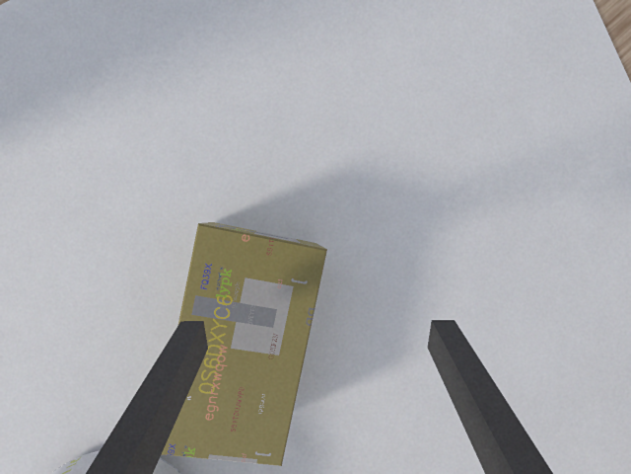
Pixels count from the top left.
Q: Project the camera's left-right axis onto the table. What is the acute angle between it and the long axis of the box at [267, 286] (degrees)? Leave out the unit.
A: 78
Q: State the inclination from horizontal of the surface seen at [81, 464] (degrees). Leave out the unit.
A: 90
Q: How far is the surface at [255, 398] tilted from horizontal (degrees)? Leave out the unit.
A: 0
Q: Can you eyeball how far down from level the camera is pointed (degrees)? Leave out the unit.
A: 81
